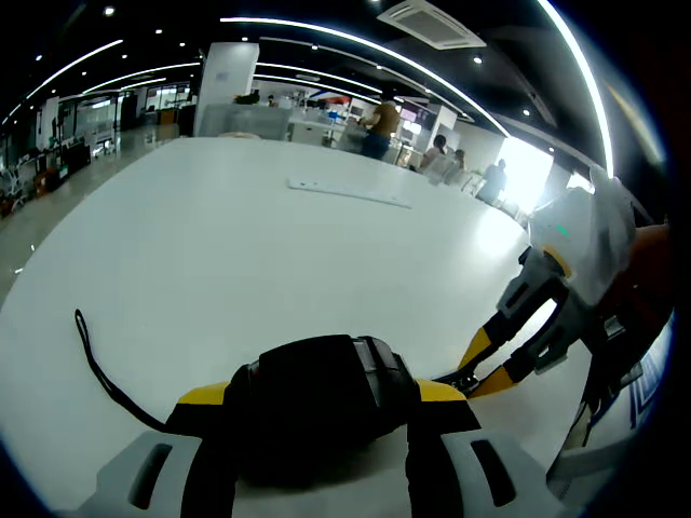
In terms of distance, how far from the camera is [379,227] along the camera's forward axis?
37.1 cm

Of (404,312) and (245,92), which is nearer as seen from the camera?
(404,312)

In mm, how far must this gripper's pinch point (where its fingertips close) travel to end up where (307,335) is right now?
68

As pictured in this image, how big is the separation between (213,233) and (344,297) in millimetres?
173

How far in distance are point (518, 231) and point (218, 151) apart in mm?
1417

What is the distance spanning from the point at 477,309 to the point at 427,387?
24.0 centimetres

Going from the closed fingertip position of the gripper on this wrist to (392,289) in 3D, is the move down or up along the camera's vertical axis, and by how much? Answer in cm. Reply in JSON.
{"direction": "up", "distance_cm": 4.0}

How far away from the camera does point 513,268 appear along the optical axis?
1.464 feet

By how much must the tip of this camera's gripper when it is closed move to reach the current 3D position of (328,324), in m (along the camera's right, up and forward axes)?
(-0.007, 0.015, 0.077)

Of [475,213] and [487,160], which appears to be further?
[487,160]

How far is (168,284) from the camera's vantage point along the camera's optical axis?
17.3 centimetres

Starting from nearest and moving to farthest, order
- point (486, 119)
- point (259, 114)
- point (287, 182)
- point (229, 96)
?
point (287, 182) < point (259, 114) < point (229, 96) < point (486, 119)

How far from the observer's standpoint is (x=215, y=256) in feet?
0.72

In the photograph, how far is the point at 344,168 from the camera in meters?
0.64

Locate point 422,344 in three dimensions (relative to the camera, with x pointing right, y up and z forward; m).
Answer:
(0.086, -0.069, 0.199)

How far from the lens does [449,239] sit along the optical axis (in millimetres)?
431

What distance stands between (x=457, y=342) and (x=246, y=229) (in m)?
0.28

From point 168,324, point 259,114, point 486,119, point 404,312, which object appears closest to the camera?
point 168,324

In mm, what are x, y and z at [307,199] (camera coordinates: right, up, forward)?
(-45, 130, 387)

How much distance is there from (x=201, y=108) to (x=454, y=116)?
6.34 m

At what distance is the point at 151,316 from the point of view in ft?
0.47

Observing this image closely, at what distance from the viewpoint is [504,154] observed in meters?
3.79

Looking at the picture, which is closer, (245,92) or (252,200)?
(252,200)

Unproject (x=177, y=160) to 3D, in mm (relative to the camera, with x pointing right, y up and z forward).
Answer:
(-401, 291, 438)

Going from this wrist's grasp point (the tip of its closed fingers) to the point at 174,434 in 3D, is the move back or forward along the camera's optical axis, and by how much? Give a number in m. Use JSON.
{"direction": "back", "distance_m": 0.069}

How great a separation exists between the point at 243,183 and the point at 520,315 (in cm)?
45.2

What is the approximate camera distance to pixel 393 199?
0.52 meters
